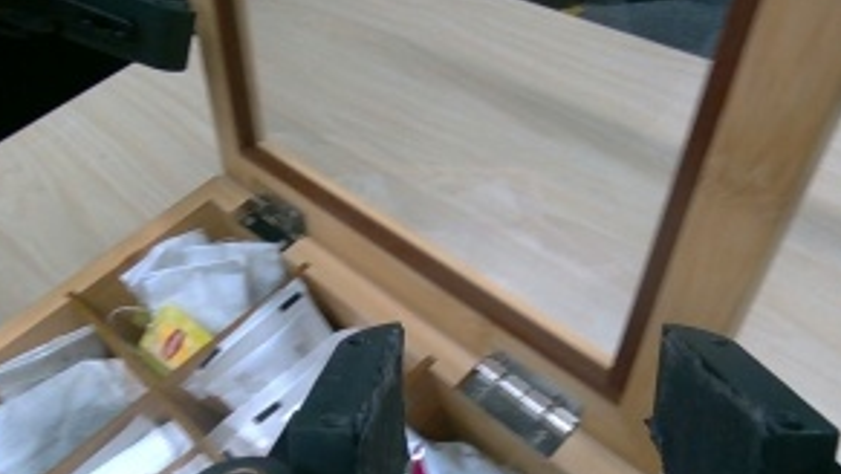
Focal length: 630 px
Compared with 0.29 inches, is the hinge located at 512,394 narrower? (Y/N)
N.
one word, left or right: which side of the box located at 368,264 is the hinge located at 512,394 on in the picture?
Right.
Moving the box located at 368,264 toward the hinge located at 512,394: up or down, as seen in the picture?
Down.
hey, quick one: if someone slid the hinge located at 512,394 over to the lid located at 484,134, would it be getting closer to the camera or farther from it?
Farther.
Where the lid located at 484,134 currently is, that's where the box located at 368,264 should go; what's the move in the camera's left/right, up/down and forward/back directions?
Right by 1.8 inches / up by 3.8 inches / forward by 6.3 inches.
